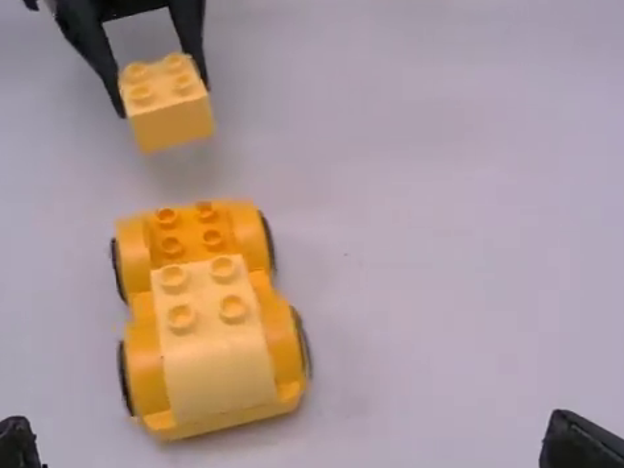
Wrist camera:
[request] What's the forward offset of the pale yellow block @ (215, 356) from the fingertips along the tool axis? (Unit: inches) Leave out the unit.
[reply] 2.1
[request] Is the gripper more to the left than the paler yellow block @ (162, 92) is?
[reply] No.
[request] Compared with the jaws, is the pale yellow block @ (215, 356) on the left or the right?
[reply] left
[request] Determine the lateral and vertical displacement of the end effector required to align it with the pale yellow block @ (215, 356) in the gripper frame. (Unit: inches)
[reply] left 0.9 / down 0.9
